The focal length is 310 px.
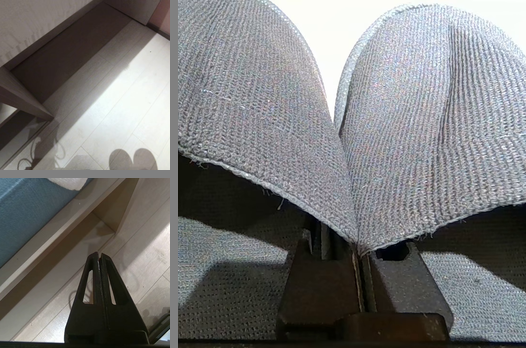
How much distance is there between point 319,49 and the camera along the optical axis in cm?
67.4

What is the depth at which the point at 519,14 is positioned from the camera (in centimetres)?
77.9

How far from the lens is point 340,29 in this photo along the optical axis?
0.69 m

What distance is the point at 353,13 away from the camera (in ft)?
2.29
